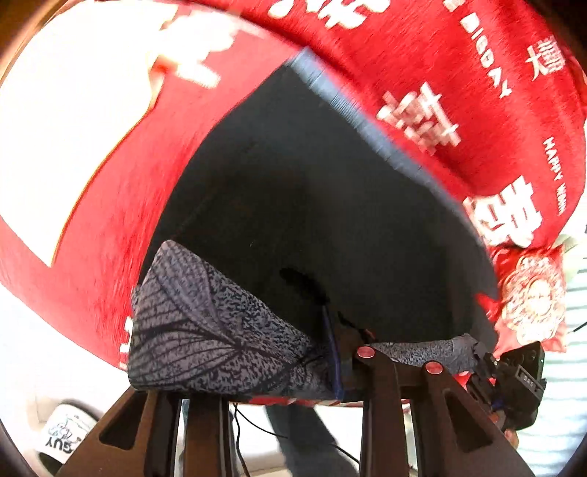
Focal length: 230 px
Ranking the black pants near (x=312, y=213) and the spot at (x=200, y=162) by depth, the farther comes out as the black pants near (x=312, y=213).
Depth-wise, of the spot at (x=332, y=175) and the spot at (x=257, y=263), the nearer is the spot at (x=257, y=263).
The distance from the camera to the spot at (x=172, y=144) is 18.2 centimetres.
